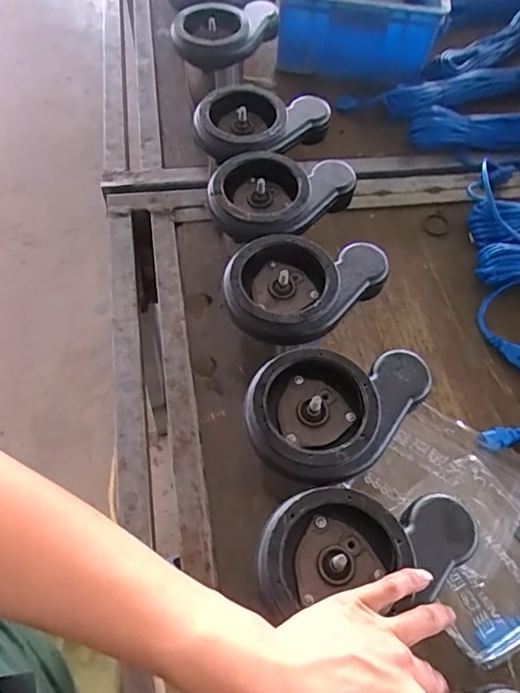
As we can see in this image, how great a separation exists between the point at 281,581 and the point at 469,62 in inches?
43.30

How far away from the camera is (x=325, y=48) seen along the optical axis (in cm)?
100.3

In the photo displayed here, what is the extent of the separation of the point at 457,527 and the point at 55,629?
0.952 ft

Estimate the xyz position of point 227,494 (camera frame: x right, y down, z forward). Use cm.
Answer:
(-3.7, 16.9, 58.3)

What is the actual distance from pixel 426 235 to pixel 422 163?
0.647ft

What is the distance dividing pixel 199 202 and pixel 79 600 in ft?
2.205

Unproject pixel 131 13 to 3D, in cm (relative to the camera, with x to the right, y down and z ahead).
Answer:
(-31.3, -81.0, 124.4)

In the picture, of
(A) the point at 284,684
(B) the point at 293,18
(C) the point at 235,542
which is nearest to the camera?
(A) the point at 284,684

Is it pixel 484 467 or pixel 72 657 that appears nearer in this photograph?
pixel 72 657

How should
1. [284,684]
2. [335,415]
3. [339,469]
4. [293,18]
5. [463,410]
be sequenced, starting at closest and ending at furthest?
[284,684], [339,469], [335,415], [463,410], [293,18]

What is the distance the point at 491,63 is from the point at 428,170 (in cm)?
36.9

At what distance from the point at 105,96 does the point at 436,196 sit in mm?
653

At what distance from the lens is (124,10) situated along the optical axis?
1.208 metres

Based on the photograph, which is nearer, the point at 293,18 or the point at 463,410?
the point at 463,410

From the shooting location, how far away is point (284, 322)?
1.623 feet

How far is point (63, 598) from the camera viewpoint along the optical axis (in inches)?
9.71

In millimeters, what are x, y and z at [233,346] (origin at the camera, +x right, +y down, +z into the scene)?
(-35, 1, 669)

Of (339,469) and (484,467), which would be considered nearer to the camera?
(339,469)

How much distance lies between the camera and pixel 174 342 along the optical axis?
0.694 meters

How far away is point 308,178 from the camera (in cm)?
59.5

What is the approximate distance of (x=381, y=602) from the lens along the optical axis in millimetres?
335

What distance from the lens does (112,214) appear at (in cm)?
80.2

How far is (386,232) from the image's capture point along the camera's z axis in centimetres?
82.6
